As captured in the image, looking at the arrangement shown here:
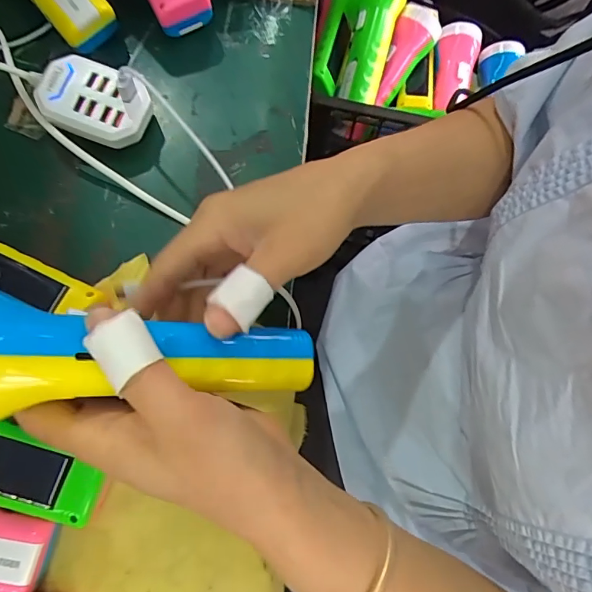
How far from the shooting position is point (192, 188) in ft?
1.10

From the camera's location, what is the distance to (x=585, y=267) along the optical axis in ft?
0.62

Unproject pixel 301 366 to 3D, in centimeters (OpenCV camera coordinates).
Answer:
(0.3, 3.5, 22.6)

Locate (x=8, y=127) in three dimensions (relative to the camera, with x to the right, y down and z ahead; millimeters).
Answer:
(-213, -125, 332)

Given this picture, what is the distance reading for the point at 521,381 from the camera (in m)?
0.24

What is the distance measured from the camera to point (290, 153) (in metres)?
0.35

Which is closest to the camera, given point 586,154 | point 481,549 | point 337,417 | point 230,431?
point 230,431

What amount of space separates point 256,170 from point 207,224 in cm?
14.1

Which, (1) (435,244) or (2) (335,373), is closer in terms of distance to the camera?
(2) (335,373)

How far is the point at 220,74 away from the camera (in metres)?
0.36

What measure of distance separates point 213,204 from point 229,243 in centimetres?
2.1

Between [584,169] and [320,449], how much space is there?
302 mm

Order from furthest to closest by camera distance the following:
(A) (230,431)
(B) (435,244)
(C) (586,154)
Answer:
1. (B) (435,244)
2. (C) (586,154)
3. (A) (230,431)

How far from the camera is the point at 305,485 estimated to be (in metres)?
0.20

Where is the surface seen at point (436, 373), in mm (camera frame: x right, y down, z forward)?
(115, 63, 366)

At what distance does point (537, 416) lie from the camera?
223 mm

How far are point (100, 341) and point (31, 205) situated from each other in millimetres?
205

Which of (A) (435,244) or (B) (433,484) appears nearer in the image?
(B) (433,484)

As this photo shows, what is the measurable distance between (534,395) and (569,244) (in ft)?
0.25

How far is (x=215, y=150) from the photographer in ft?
1.12

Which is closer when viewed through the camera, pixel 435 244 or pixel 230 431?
pixel 230 431

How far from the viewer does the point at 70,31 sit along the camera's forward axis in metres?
0.33

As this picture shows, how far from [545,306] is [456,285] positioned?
170 millimetres
